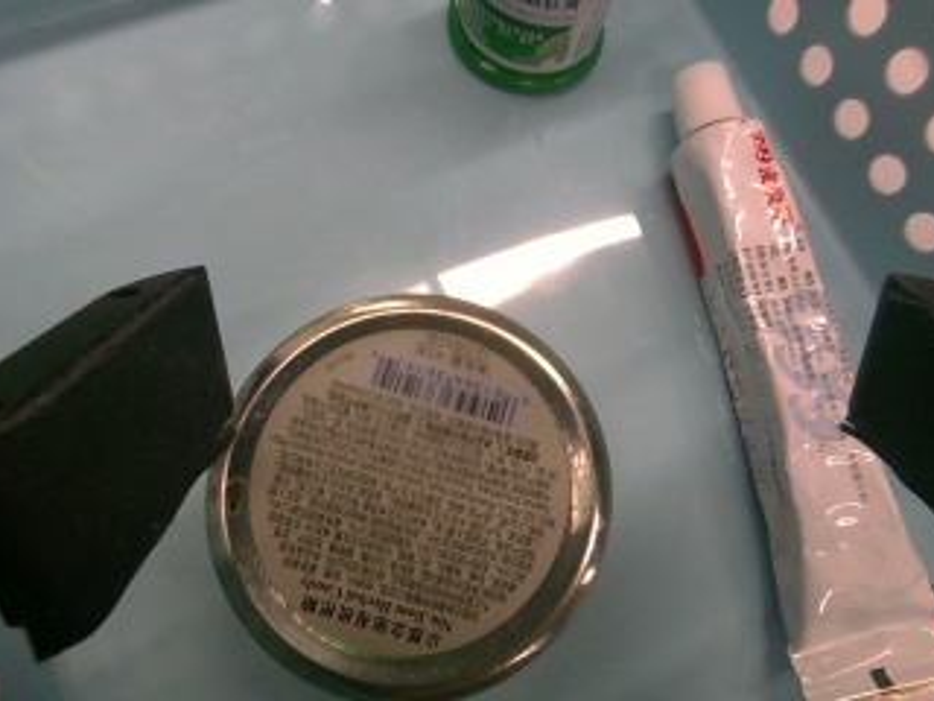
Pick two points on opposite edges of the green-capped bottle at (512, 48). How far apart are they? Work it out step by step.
True span ≈ 3.6 cm
Opposite edges: (453, 48), (602, 48)
Span in the image = 602 - 453 = 149 px
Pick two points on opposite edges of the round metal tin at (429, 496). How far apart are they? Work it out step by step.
True span ≈ 6.6 cm
Opposite edges: (208, 496), (608, 496)
Span in the image = 608 - 208 = 400 px
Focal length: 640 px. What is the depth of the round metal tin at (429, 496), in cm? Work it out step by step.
Distance = focal length * true span / span in the image = 640 * 6.6 / 400 = 10.6 cm
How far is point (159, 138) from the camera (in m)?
0.142
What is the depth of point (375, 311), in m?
0.112
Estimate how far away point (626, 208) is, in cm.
15.1
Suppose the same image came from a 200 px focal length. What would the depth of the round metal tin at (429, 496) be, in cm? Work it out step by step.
Distance = focal length * true span / span in the image = 200 * 6.6 / 400 = 3.3 cm
